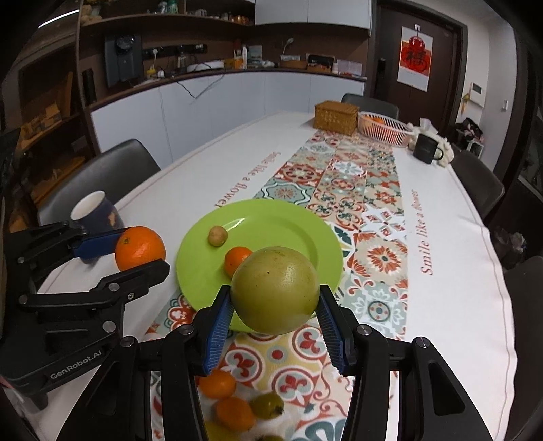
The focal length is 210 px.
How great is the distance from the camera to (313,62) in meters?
1.439

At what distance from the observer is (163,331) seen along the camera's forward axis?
0.203 m

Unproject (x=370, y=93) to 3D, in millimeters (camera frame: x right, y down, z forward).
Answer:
(909, -1330, 1511)

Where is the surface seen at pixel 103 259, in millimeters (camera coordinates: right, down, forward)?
(-298, 45, 271)

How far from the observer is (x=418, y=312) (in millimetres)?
220

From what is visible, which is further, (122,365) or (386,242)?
(386,242)

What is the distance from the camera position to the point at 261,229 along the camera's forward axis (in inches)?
12.51

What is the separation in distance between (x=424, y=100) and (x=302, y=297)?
2413 mm

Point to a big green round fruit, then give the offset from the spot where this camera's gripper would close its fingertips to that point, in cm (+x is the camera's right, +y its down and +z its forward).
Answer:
(275,290), offset (-0.1, -1.0, -3.2)

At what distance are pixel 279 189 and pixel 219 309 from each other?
34.0 centimetres

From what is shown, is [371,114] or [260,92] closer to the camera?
[371,114]

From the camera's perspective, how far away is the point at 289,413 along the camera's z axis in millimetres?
147

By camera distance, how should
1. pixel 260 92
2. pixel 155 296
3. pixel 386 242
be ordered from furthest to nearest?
1. pixel 260 92
2. pixel 386 242
3. pixel 155 296

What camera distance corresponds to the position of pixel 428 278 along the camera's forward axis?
0.258 m

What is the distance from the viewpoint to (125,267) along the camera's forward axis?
0.117 m

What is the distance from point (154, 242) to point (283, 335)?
0.531ft

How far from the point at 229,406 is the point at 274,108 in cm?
208.8

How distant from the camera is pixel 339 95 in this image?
4.714ft

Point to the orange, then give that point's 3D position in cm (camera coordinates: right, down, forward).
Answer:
[139, 247], at (-9.3, 1.0, 12.2)
